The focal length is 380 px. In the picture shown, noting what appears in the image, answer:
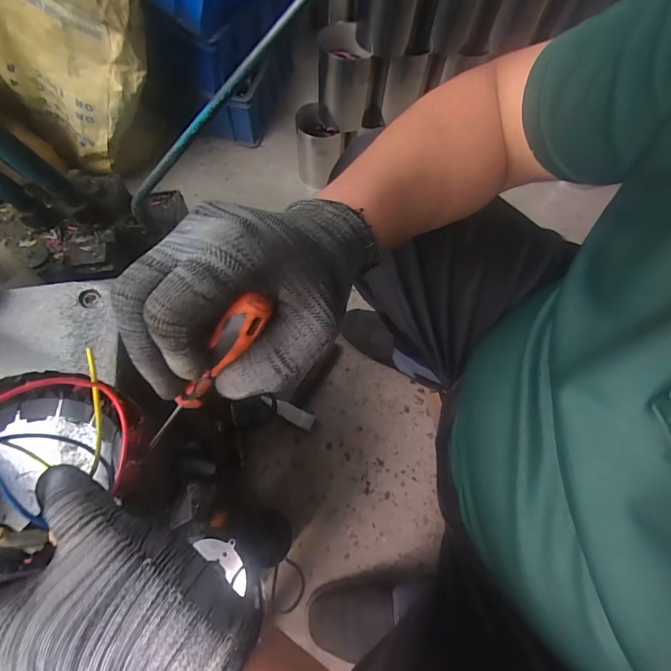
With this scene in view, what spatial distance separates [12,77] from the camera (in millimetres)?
738

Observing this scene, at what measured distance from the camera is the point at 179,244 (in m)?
0.170

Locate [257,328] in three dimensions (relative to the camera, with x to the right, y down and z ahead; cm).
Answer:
(-3.6, -0.4, 17.7)

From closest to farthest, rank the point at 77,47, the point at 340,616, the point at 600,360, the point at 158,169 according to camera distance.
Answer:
the point at 600,360 → the point at 158,169 → the point at 340,616 → the point at 77,47

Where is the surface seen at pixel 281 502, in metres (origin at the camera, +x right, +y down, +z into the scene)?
(-0.098, 0.306, 0.703)

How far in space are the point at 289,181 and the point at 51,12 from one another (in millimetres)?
542

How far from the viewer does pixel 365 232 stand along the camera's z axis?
234mm

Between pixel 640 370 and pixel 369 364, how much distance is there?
2.080ft

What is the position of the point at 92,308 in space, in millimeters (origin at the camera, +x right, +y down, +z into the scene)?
(-236, -27, 371)

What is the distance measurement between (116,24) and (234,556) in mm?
908

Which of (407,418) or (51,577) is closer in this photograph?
(51,577)

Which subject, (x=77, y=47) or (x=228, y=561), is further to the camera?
(x=77, y=47)

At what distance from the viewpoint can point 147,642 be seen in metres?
0.176

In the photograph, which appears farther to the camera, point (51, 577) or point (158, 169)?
point (158, 169)

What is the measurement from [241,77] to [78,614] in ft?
1.286

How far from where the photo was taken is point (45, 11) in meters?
0.651

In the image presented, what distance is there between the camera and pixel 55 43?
688mm

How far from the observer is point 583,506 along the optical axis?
234 mm

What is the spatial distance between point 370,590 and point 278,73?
3.759ft

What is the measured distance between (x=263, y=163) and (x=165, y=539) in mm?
1050

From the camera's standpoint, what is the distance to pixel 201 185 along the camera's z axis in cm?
100.1

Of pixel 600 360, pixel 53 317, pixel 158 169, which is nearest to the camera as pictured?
pixel 600 360

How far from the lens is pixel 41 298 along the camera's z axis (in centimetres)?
37.2
